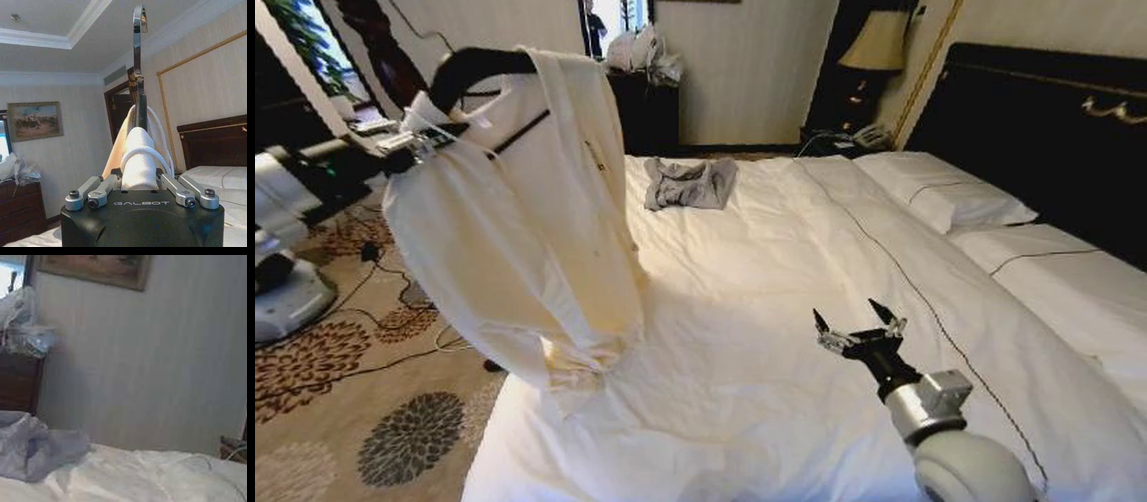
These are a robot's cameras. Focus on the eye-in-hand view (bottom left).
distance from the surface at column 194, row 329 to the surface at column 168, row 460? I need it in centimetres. 218.3
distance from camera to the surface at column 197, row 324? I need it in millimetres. 3755
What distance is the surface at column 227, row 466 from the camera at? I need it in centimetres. 154.9
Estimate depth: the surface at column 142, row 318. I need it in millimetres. 3708
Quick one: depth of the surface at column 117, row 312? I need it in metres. 3.684
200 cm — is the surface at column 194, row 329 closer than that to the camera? no
